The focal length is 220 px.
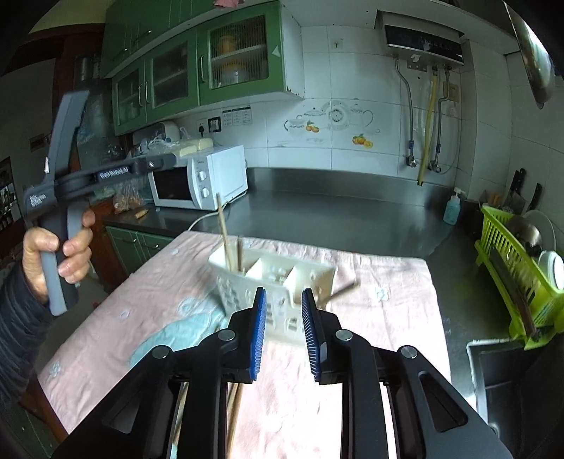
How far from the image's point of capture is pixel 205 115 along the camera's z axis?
1.036 m

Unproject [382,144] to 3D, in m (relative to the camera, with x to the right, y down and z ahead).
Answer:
(0.469, -0.442, 0.860)

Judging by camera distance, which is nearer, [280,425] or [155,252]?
[280,425]

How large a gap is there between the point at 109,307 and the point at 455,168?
141.9 cm

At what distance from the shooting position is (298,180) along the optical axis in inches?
41.97

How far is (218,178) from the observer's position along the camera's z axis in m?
0.864

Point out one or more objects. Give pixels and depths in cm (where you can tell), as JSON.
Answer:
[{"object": "sink", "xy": [501, 374]}, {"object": "white slotted caddy", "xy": [282, 279]}, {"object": "blurred chopstick", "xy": [344, 292]}, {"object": "green dish rack", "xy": [518, 279]}, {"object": "pink cloth", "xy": [381, 318], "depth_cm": 37.4}]

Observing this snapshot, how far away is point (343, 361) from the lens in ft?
0.218

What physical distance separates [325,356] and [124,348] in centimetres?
44.6

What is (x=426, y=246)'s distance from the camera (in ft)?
1.970

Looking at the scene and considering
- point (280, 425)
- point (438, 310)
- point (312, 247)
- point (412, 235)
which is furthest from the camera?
point (412, 235)

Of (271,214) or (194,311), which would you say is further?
(271,214)

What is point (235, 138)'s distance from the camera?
1065 millimetres

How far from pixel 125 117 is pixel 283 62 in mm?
973

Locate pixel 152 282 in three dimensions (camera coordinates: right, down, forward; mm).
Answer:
(-338, 111, 493)

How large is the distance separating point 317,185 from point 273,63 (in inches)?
24.48

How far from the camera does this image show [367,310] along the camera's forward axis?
39.5 centimetres

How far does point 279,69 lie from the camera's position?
568mm
